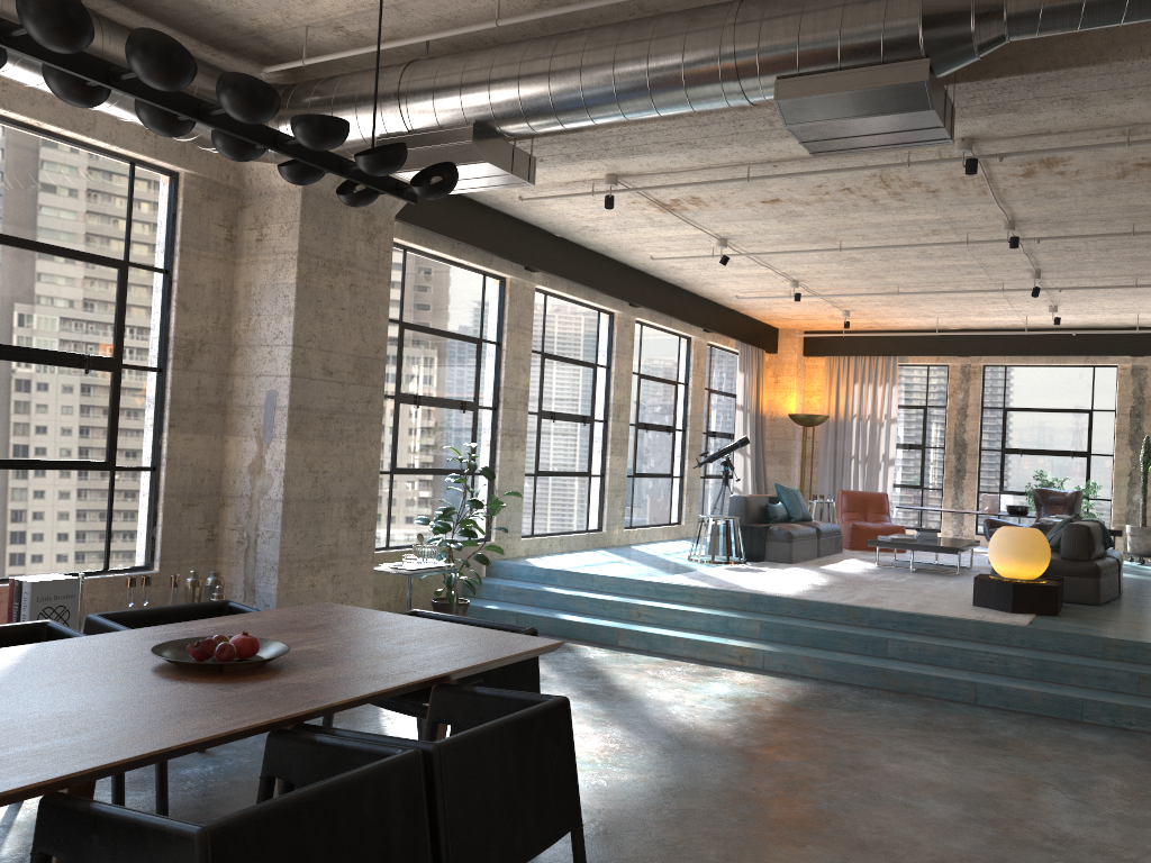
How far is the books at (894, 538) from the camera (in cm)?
1075.7
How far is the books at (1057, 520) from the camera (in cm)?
1066.7
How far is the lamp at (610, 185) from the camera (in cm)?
769.7
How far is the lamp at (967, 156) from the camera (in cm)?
639.9
